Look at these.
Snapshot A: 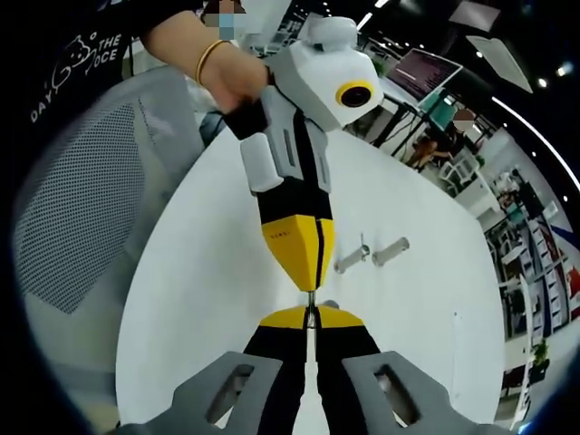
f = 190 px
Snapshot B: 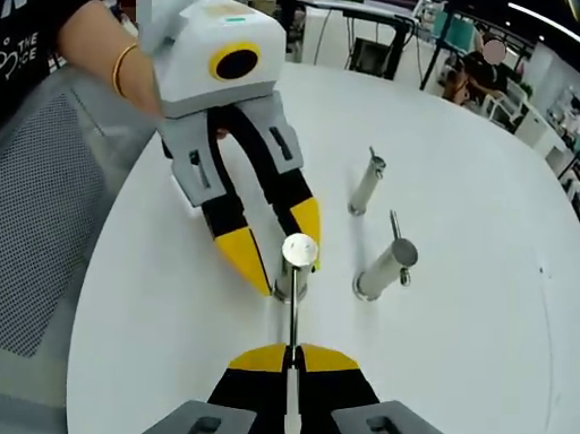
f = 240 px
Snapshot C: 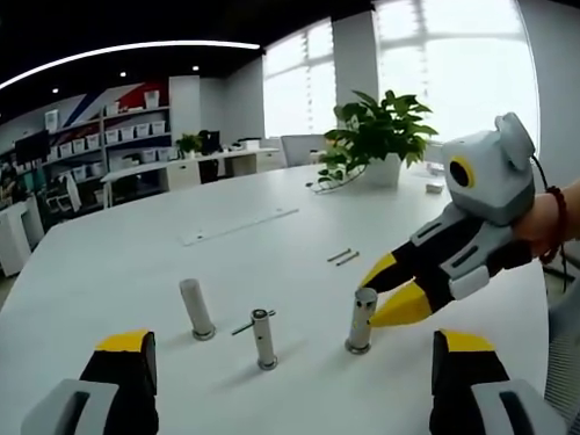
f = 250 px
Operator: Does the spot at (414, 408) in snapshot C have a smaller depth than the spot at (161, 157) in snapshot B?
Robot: yes
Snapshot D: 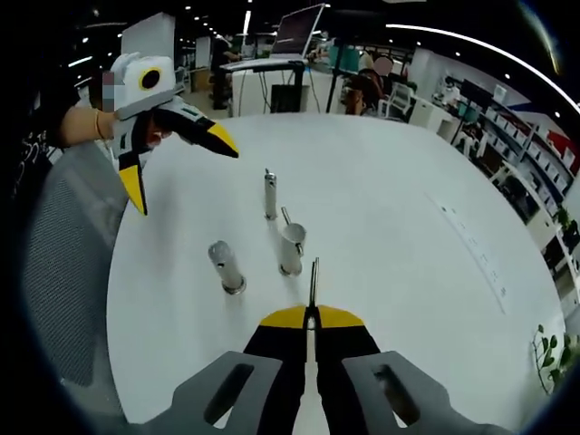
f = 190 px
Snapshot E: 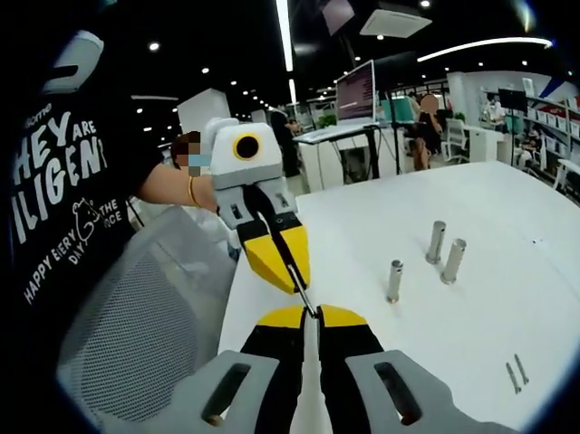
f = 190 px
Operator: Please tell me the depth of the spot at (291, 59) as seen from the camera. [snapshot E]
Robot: ~110.1 inches
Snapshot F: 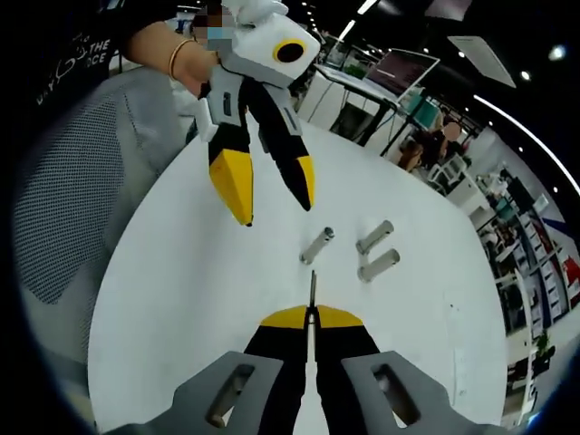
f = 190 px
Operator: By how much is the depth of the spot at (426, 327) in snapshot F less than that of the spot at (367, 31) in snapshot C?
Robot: 80.6 inches
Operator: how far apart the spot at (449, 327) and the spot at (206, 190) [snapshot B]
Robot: ~9.0 inches
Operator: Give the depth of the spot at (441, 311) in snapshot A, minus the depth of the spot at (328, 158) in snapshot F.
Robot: -5.3 inches
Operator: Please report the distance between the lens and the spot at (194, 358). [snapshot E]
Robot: ~7.4 inches
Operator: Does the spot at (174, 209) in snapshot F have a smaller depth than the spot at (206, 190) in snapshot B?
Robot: no
